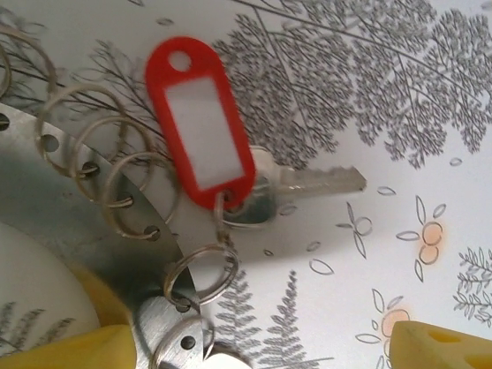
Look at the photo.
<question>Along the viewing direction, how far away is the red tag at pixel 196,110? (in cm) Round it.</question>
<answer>approx. 10 cm</answer>
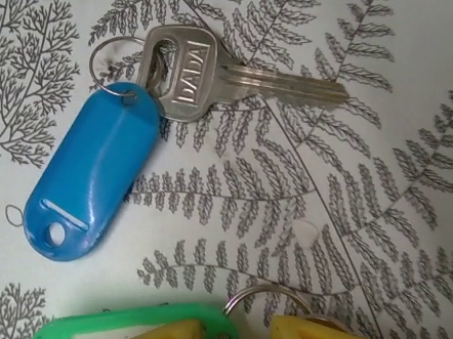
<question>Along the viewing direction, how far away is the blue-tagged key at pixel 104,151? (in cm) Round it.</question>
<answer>approx. 10 cm</answer>
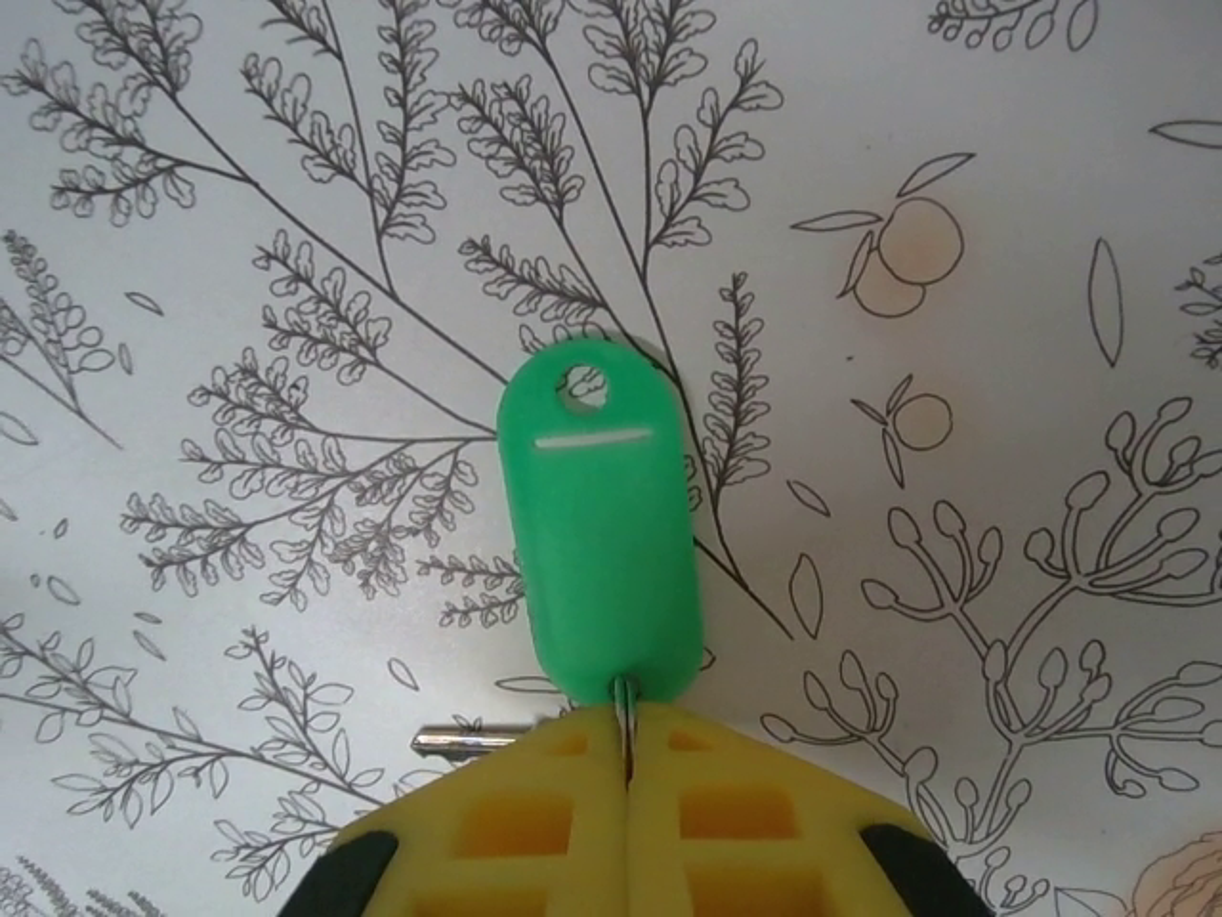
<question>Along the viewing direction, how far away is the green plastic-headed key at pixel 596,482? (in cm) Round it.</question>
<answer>approx. 9 cm</answer>
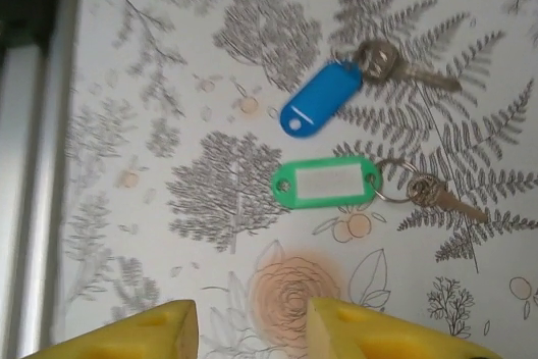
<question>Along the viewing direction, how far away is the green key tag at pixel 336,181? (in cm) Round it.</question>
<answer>approx. 18 cm</answer>
